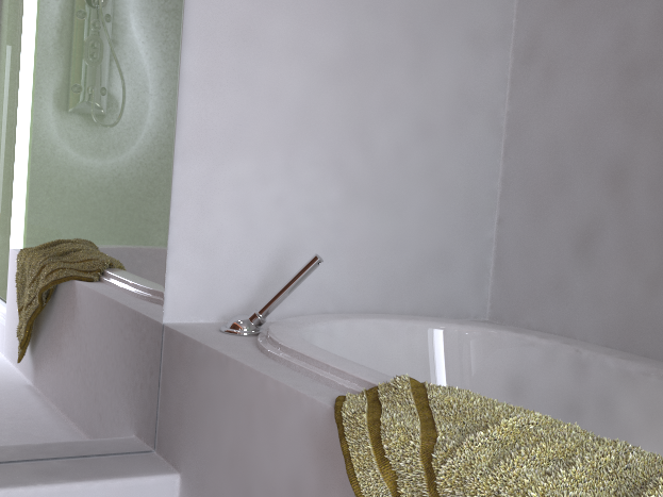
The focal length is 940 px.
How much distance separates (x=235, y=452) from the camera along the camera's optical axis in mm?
1963

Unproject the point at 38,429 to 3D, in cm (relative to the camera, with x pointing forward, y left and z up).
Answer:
(218, 69, -43)

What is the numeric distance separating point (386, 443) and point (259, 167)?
1129mm

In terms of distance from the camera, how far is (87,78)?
2.15 metres

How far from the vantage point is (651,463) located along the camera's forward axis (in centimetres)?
126

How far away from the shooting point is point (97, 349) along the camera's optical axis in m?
2.23

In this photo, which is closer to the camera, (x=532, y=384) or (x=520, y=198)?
(x=532, y=384)

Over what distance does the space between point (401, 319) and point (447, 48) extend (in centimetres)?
79

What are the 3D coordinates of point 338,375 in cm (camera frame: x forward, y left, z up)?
(182, -1, -24)

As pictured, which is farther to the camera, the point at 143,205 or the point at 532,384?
the point at 532,384

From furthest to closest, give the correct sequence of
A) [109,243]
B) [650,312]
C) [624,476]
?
[650,312]
[109,243]
[624,476]

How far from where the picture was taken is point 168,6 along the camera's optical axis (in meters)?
2.23

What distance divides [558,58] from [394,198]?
1.95 feet

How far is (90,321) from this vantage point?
2.22 meters

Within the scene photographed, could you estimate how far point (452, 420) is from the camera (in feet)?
4.81

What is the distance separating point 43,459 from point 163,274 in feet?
1.72

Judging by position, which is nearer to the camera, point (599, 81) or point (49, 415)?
point (49, 415)

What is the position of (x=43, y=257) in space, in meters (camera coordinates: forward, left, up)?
(2.14, 0.67, -0.02)

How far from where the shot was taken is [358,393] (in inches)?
67.9

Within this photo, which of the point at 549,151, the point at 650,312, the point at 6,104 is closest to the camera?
the point at 6,104

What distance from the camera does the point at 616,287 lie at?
2481 millimetres

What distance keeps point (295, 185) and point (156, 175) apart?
40 cm

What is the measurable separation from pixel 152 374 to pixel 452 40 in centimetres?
126
